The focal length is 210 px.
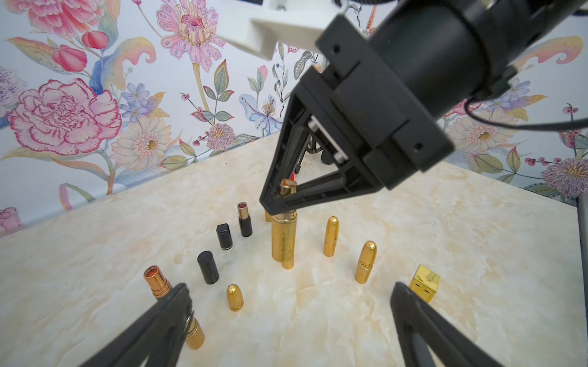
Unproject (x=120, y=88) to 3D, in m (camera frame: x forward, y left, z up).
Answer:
(0.433, 0.359, 0.176)

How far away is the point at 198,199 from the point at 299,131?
40.6 cm

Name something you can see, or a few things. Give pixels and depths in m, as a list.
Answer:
- gold bullet-shaped cap [234,296]: 0.261 m
- marble table [318,317]: 0.268 m

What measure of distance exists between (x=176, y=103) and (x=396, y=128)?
1.867 ft

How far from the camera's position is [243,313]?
0.895 feet

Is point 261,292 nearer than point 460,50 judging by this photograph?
No

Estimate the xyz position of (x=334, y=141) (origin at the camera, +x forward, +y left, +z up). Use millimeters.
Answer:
(93, -19, 16)

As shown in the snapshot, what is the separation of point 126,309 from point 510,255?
1.930ft

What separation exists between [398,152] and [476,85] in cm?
4.3

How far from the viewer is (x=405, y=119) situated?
0.073m

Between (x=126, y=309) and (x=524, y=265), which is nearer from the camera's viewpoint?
(x=126, y=309)

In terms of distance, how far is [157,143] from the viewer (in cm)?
52.1

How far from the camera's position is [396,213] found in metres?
0.419

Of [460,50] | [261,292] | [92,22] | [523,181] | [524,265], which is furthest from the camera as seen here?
[523,181]

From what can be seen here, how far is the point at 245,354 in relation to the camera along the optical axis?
238mm

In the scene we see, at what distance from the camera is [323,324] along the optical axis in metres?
0.262

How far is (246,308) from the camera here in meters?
0.276

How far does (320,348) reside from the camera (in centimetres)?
24.3
